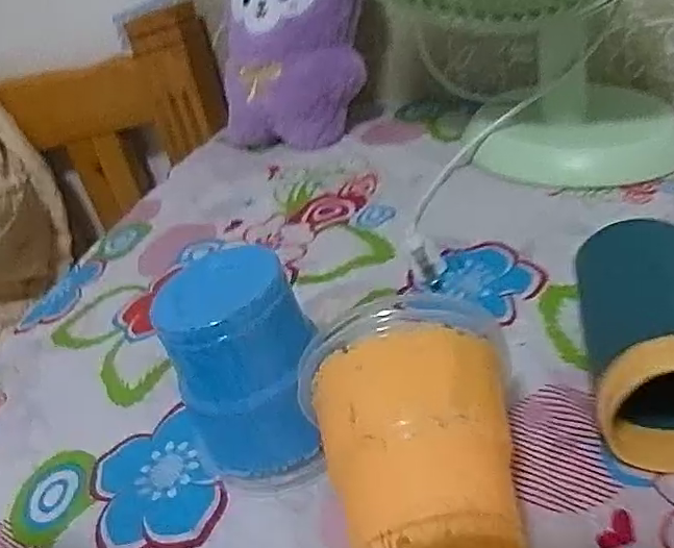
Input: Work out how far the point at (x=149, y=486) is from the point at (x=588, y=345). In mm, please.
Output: Just about 199 mm.
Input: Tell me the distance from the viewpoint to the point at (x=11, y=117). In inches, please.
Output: Approximately 29.7 in.
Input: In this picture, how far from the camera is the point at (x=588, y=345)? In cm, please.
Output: Estimated at 23.3 cm.
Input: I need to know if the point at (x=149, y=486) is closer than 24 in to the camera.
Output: yep
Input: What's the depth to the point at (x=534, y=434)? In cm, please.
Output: The camera is 24.1 cm from the point at (x=534, y=434).
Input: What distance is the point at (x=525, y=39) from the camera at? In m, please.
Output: Looks like 0.532 m.
